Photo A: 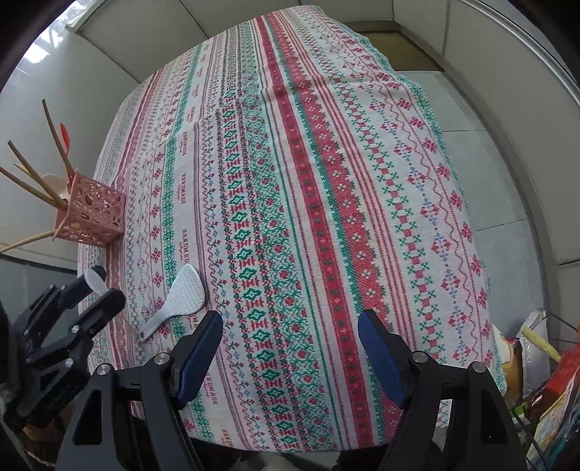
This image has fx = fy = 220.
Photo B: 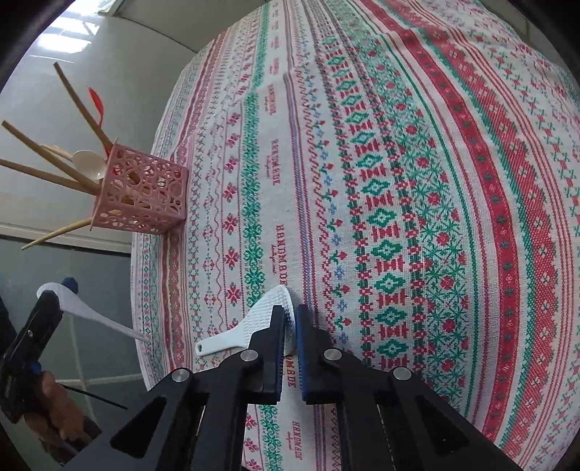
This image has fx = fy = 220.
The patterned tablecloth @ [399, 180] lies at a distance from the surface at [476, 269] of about 65 millimetres.
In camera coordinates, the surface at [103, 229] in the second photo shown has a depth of 329 millimetres.
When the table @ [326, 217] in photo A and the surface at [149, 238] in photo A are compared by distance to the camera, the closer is the table @ [326, 217] in photo A.
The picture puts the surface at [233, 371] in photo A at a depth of 183 millimetres.
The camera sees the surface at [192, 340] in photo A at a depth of 91 millimetres.
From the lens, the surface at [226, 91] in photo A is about 256 millimetres away.
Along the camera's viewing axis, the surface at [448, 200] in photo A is 153 millimetres out.
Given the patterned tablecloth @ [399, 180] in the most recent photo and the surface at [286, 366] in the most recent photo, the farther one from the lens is the surface at [286, 366] in the most recent photo.
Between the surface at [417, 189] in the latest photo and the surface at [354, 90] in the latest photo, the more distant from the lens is the surface at [354, 90] in the latest photo.
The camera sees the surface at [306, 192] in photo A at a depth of 190 millimetres.
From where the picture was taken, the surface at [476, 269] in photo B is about 84 millimetres away.
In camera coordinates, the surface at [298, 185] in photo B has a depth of 147 millimetres.
